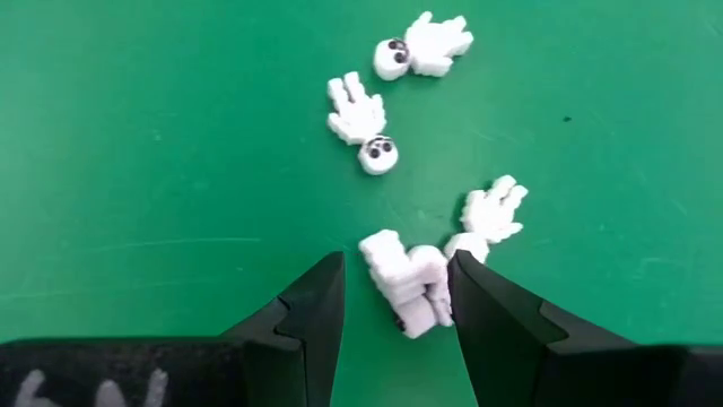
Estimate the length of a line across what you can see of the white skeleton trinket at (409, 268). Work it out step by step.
True size ≈ 3.3 cm
Opposite edges: (394, 231), (433, 327)
Size in the image = √((433 − 394)² + (327 − 231)²) = 104 px
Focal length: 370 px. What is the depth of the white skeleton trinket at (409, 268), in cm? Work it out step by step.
Depth = focal length × true size / size in the image = 370 × 3.3 / 104 = 11.7 cm
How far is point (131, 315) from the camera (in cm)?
10.8
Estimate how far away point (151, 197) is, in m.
0.112
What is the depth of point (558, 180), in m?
0.130
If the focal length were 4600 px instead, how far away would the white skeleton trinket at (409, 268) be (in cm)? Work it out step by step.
Depth = focal length × true size / size in the image = 4600 × 3.3 / 104 = 146.0 cm
